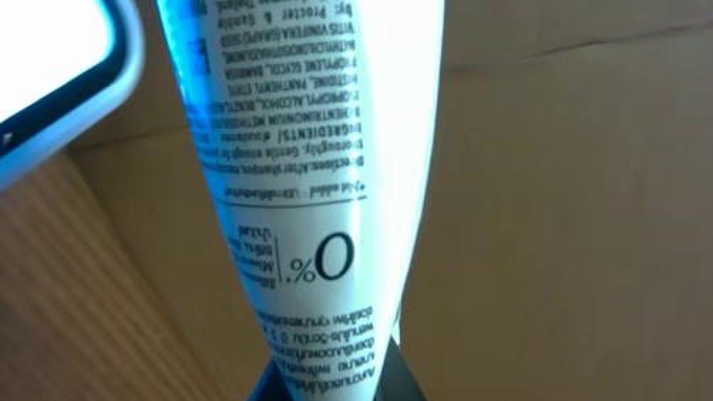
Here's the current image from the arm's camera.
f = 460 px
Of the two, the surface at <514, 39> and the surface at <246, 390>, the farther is the surface at <246, 390>.
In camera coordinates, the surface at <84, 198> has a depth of 225mm.
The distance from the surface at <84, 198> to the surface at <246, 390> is 185mm.
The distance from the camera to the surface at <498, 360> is 323mm.
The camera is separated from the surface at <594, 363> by 321mm.
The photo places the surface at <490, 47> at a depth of 202mm.
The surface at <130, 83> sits 128mm from the camera.
